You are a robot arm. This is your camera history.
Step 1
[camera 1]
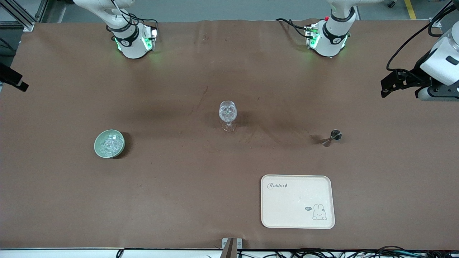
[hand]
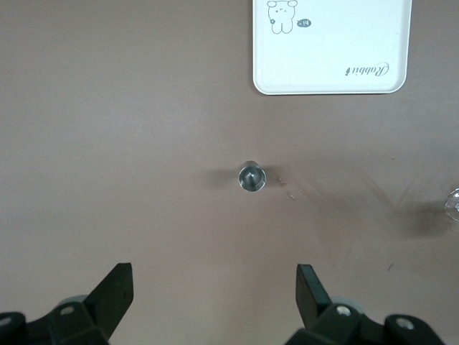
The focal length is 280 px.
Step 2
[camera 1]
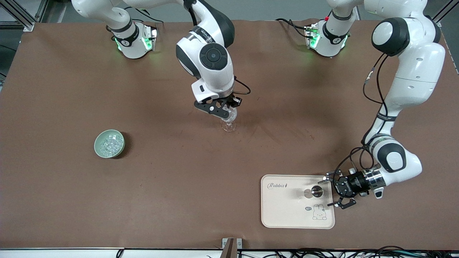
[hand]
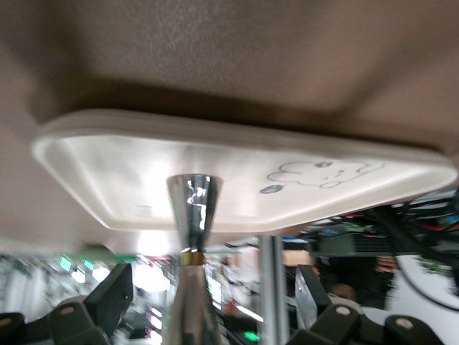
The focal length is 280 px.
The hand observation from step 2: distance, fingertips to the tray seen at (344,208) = 0.144 meters
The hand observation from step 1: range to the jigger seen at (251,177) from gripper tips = 0.405 meters
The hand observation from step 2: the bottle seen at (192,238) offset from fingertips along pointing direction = 0.036 meters
